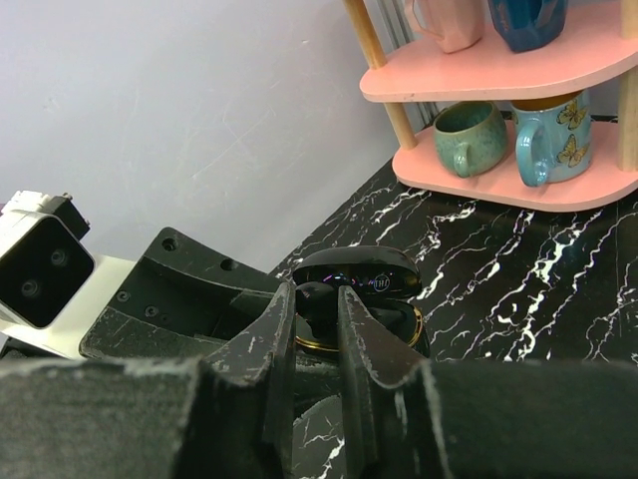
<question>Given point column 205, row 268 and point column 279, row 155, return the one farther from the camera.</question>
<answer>point column 279, row 155</answer>
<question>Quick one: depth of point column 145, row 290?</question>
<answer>approx. 19.4 centimetres</answer>
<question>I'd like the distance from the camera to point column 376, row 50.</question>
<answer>approx. 63.2 centimetres</answer>
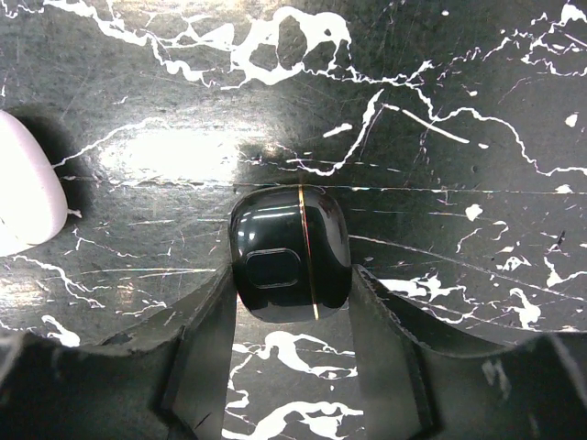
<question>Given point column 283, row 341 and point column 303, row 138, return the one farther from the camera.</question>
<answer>point column 283, row 341</answer>
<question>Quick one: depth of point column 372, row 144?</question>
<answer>approx. 13.9 centimetres</answer>
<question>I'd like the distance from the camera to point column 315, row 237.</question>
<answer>approx. 12.8 centimetres</answer>
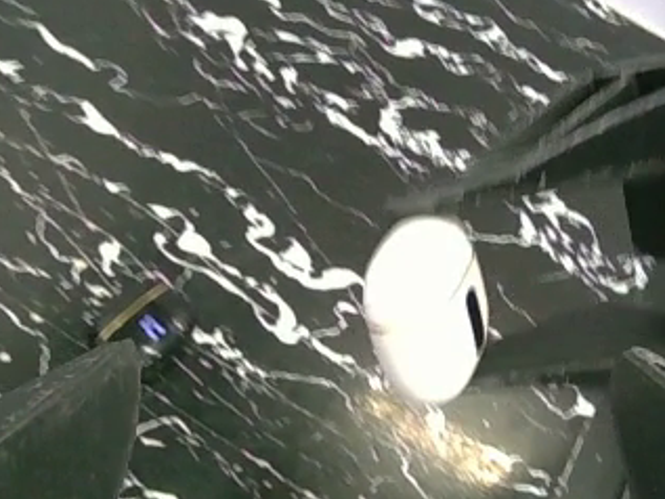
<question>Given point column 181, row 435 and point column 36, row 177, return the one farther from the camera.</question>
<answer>point column 36, row 177</answer>
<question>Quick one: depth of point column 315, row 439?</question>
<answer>approx. 43.9 centimetres</answer>
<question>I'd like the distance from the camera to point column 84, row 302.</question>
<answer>approx. 45.8 centimetres</answer>
